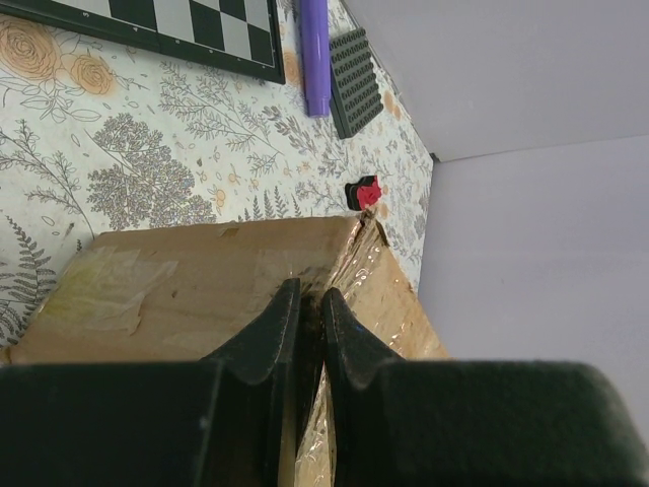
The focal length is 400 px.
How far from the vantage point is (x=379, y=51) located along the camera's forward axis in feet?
2.274

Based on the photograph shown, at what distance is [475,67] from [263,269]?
0.686 meters

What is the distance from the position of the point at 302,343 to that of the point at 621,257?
0.777 m

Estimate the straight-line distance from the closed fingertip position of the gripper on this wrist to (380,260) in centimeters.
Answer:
4.0

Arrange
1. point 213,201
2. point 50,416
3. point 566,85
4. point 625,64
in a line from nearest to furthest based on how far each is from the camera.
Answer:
point 50,416 < point 213,201 < point 625,64 < point 566,85

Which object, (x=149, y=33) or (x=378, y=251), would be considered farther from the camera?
(x=149, y=33)

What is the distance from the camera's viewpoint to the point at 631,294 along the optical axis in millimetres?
660

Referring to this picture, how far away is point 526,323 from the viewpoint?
0.730 metres

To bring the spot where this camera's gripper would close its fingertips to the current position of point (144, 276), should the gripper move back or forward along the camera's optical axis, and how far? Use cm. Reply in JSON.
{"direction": "forward", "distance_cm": 5.9}

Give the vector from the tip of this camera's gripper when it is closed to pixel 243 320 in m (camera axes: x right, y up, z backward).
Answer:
(-0.027, -0.010, -0.005)

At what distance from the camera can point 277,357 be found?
0.082 m

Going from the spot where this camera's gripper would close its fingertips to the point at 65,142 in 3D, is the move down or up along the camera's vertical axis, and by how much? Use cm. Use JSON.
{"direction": "up", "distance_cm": 8.9}

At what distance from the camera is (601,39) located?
595mm

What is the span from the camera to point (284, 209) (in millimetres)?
461

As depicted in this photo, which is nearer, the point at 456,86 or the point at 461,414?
the point at 461,414

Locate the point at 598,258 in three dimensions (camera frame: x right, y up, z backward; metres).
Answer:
(0.507, -0.020, -0.707)

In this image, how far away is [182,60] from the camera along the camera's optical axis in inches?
13.65

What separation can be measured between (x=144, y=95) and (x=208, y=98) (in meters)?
0.068

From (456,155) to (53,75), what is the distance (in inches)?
33.13

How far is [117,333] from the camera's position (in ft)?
0.638

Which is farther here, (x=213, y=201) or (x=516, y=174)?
(x=516, y=174)

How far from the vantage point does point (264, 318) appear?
0.356 ft

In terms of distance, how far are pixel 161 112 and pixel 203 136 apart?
0.147ft

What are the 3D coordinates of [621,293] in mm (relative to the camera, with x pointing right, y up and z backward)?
(519, -79, -669)

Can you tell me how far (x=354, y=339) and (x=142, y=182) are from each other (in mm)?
275

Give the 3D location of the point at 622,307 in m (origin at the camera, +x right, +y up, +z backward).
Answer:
(0.514, -0.102, -0.661)

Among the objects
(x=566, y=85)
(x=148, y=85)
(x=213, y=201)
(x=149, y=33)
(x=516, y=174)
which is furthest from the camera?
(x=516, y=174)
